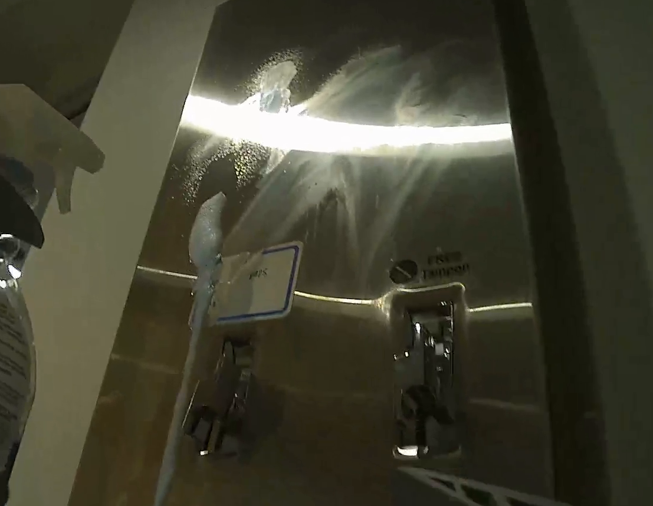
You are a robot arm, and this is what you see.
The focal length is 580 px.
1. Going by depth from the camera, is the surface at (x=294, y=112) the nearer one relative to the surface at (x=442, y=213)? Return a boolean.
False
2. I'm trying to figure out if the surface at (x=278, y=212) or the surface at (x=280, y=424) is closer to the camera. Which? Tell me briefly.
The surface at (x=280, y=424) is closest.
3. Is the surface at (x=550, y=45) or is the surface at (x=495, y=125) the farther one from the camera? Tell me briefly.
It would be the surface at (x=550, y=45).
4. The surface at (x=53, y=46) is how far from the camera (mm)? Tell me briefly.
Looks like 1925 mm.
5. How far do you reckon the surface at (x=442, y=213) is from the surface at (x=495, y=125) (mm)? Tell me briefly.
They're about 69 mm apart.
6. Quick check: how far is the surface at (x=53, y=46) from the surface at (x=280, y=424) (mm)? Tell me briefly.
Somewhere around 2033 mm.
